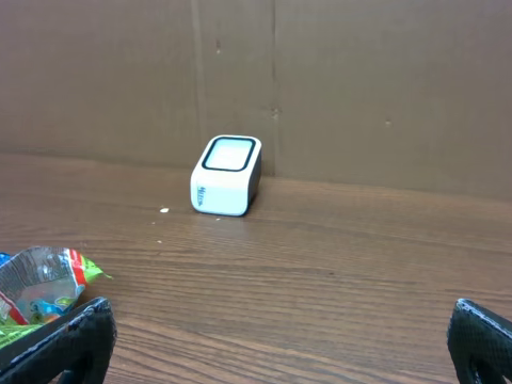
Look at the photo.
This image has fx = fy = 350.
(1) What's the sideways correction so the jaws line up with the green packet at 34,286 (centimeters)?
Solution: 22.1 centimeters to the left
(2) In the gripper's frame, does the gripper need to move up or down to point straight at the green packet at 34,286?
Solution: down
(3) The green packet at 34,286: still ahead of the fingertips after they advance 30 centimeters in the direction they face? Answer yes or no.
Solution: no
